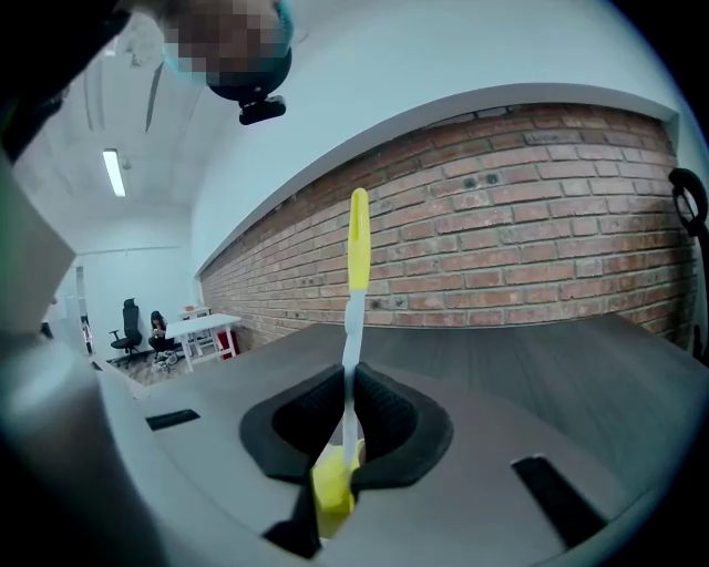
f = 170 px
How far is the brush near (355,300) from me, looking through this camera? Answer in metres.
0.114
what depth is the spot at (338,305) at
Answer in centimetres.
71.8
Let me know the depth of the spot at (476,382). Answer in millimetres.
228
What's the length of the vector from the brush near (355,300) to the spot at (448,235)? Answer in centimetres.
46.9
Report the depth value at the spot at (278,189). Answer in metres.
0.680
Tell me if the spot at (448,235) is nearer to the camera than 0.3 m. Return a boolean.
False
